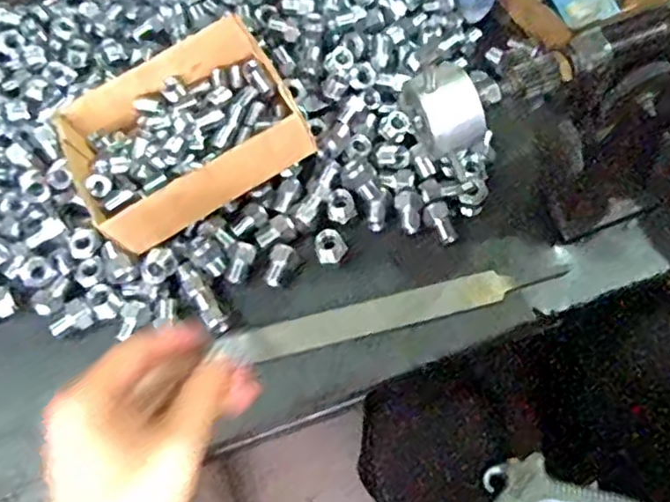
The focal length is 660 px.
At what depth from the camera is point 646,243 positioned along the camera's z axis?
48.6 cm

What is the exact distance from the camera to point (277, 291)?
1.643 feet

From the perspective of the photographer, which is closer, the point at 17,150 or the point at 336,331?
the point at 336,331

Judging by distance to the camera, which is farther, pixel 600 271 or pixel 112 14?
pixel 112 14

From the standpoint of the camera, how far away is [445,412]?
606 millimetres

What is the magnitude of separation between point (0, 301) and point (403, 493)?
0.353 metres

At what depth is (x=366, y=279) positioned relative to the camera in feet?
1.672

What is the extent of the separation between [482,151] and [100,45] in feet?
1.184

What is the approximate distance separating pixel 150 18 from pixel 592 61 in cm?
40.3

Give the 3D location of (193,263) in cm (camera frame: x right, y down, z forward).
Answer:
(-10.2, 0.8, 49.8)

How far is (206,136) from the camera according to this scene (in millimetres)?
484

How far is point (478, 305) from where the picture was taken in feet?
1.594

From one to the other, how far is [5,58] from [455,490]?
550mm

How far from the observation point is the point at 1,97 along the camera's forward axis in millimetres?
599

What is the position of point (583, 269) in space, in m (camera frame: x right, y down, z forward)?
(0.187, 0.014, 0.492)

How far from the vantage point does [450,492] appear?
58.0 centimetres

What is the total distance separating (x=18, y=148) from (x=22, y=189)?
52mm

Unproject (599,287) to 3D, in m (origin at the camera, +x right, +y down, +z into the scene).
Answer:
(0.198, 0.027, 0.489)

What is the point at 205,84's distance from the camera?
1.723ft

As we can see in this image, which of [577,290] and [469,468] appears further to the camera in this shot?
[469,468]

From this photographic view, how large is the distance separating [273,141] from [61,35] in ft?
0.887
